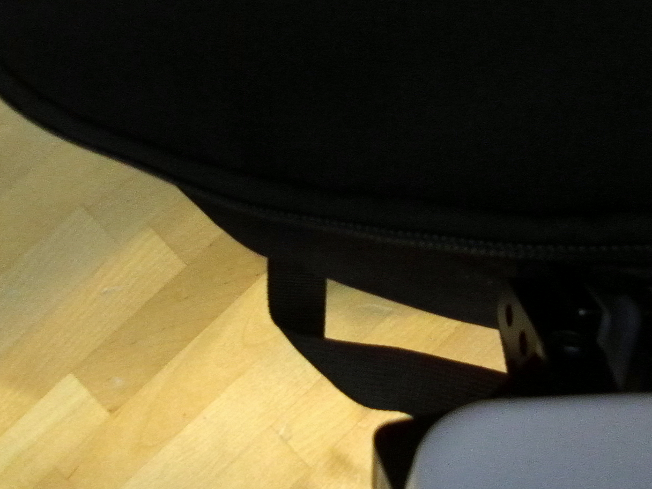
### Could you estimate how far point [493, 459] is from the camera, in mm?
~74 millimetres.

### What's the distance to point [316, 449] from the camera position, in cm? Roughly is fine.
~27 centimetres.

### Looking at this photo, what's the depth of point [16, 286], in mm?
~267 millimetres.

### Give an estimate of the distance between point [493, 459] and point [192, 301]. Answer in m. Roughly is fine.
~0.21 metres.

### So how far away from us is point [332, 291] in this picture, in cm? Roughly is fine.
~27 centimetres.

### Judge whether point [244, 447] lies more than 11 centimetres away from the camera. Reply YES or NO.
YES.

